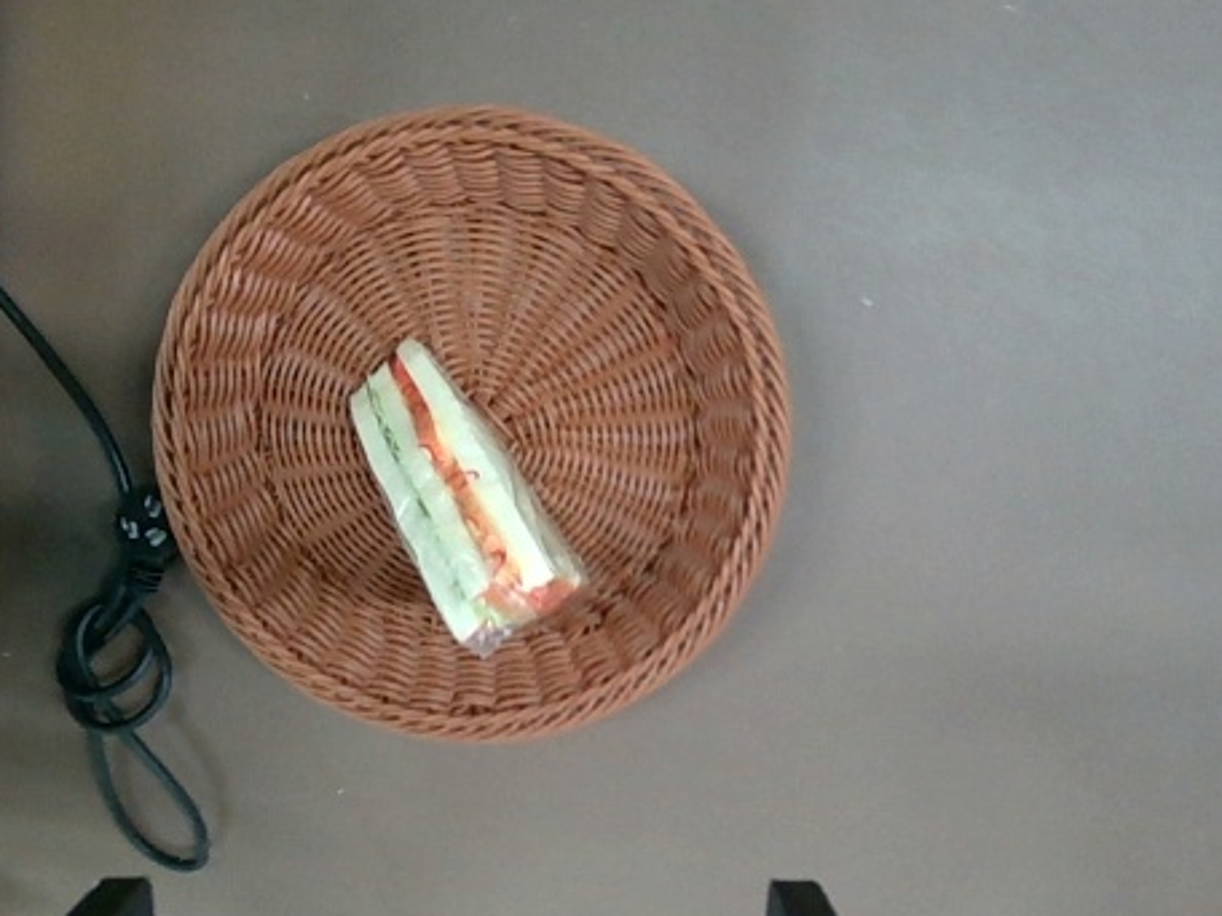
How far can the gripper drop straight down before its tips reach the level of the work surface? 38.7 cm
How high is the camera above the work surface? 52.8 cm
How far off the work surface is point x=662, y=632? 5.0 cm
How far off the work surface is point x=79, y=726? 2.2 cm
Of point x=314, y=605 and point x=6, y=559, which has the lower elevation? point x=6, y=559
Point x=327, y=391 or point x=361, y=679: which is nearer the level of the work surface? point x=327, y=391
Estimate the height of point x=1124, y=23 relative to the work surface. 0.0 cm
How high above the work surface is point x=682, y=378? 1.6 cm
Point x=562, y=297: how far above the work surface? 1.9 cm
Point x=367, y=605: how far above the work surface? 1.6 cm
